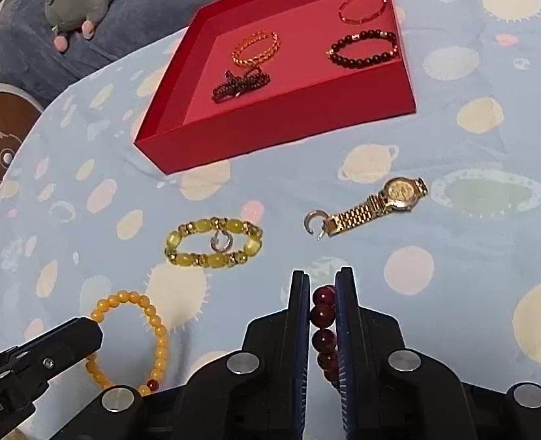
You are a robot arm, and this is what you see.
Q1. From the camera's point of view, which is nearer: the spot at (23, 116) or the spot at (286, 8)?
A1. the spot at (286, 8)

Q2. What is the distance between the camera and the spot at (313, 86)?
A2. 27.0cm

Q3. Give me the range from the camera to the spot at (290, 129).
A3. 31.0cm

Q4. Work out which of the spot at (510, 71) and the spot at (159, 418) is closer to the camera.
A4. the spot at (159, 418)

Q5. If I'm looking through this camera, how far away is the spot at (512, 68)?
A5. 25.5cm

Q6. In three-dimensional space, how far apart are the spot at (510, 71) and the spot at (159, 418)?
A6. 31.4cm

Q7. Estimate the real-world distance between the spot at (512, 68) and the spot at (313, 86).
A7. 15.8cm

